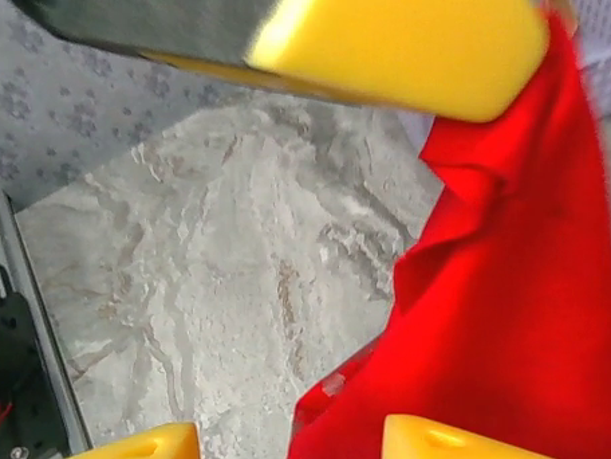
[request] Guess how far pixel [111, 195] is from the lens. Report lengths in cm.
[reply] approx. 62 centimetres
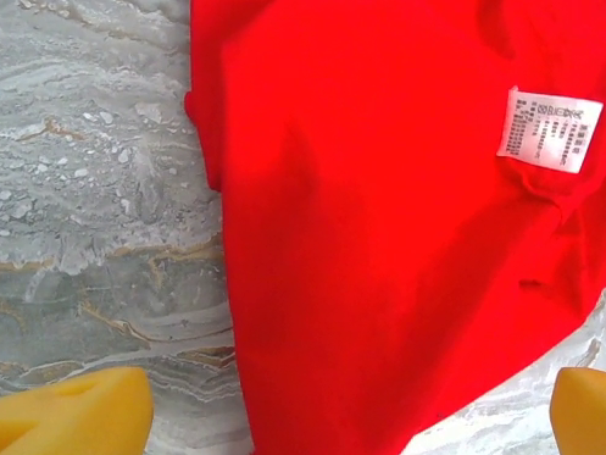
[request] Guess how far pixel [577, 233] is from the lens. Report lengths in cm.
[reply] approx. 21 centimetres
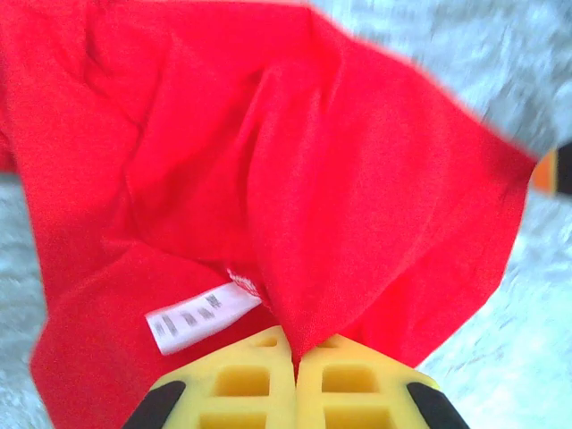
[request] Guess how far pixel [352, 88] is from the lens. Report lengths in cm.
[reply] approx. 27 centimetres
